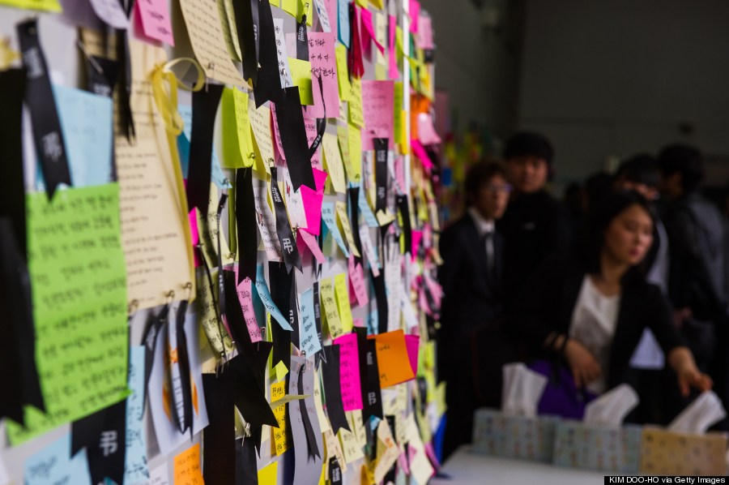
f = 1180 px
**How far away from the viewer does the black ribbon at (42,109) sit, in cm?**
Approximately 75.3 centimeters

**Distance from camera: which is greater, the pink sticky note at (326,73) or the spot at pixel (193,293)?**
The pink sticky note at (326,73)

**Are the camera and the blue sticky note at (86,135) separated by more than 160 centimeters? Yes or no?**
No

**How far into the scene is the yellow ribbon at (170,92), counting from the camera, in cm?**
Approximately 88.8 centimeters

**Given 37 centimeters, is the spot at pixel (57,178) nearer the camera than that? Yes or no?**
No

